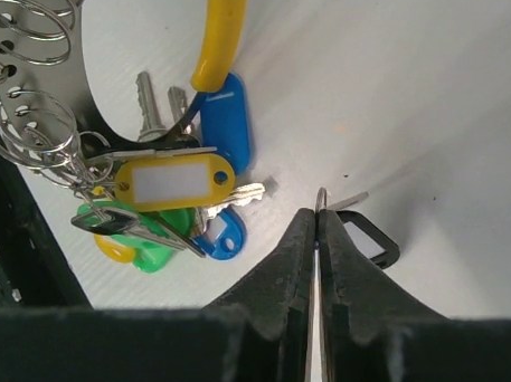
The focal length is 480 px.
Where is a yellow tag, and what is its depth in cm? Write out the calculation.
Pixel: (173, 182)
Edge pixels: (116, 188), (234, 177)
Size in pixels = √((234 − 116)² + (188 − 177)²) = 119 px
Actual size ≈ 4.7 cm
Depth = focal length × actual size / size in pixels = 480 × 4.7 / 119 = 19.0 cm
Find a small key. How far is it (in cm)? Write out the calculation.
Pixel: (246, 193)
Edge pixels: (202, 211), (264, 187)
Size in pixels = √((264 − 202)² + (211 − 187)²) = 66 px
Actual size ≈ 3.1 cm
Depth = focal length × actual size / size in pixels = 480 × 3.1 / 66 = 22.5 cm
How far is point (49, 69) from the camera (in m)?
0.141
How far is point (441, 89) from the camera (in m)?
0.186
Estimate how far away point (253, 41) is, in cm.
21.3
